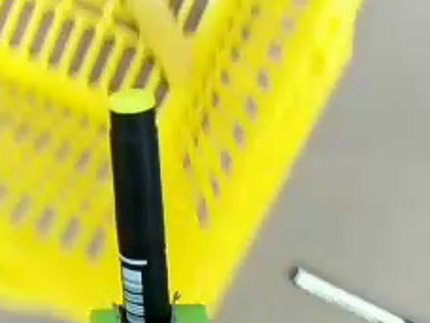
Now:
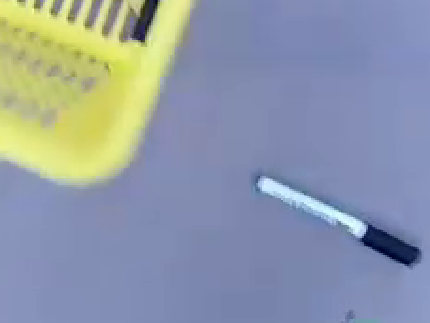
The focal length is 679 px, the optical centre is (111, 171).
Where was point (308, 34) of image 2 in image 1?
[362, 111]
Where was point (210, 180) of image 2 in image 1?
[240, 266]
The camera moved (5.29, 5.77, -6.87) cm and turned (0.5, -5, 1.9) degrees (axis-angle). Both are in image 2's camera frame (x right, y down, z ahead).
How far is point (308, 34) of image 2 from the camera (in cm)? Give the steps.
Same point in image 1: (362, 111)
Lens distortion: too large to triangulate
Depth: about 46.7 cm
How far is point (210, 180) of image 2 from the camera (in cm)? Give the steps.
Same point in image 1: (240, 266)
Lens distortion: small
Corrected for the turn = (240, 266) rotated by (-0.5, 5, -1.9) degrees = (306, 269)
Disparity in x = 306 - 210 = 96 px
Pixels from centre = 306 - 111 = 195 px
Depth = (focal length * move right - pixels from centre * move ahead) / disparity = (679 * 5.29 - 195 * (-6.87)) / 96 = (3591.91 - (-1339.65)) / 96 = 4931.56 / 96 = 51.4 cm
